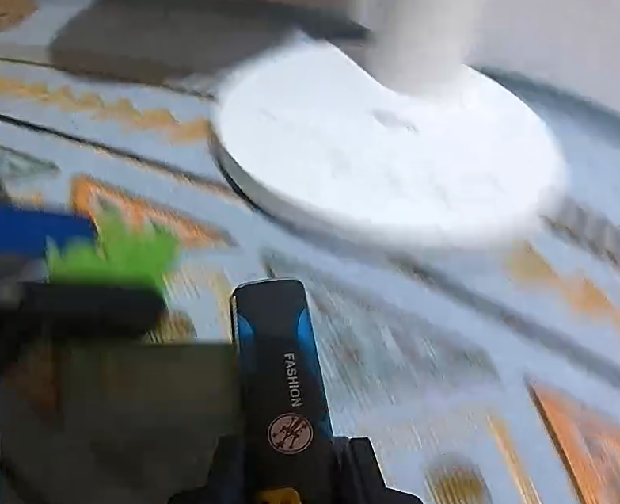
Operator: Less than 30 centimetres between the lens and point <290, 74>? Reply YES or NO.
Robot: YES
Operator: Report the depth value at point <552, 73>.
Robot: 24.9 centimetres
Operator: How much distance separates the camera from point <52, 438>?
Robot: 12.0 centimetres
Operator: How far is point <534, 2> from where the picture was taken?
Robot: 22.8 centimetres
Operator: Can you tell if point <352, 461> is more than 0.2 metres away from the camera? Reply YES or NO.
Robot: NO
